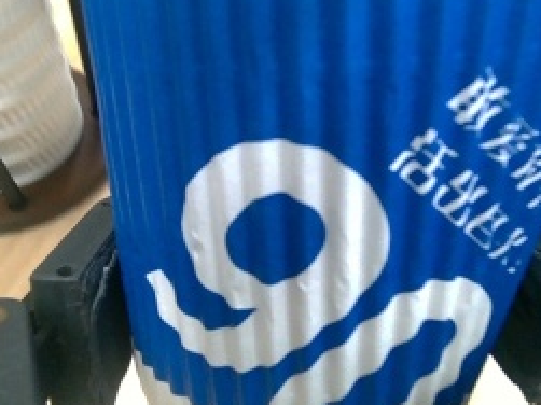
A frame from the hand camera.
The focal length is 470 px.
| depth reading for the cup @ (x=311, y=205) | 51 mm |
| camera depth of the point at (x=46, y=380) | 68 mm |
| further back: the point at (x=35, y=14) or the point at (x=46, y=212) | The point at (x=46, y=212) |
| depth reading for the point at (x=264, y=35) | 43 mm |
| camera proximity the point at (x=22, y=52) vs the point at (x=328, y=257) | The point at (x=328, y=257) |
| measured depth of the point at (x=65, y=14) | 299 mm |
| est. distance the point at (x=264, y=35) to the cup @ (x=311, y=205) | 18 mm |
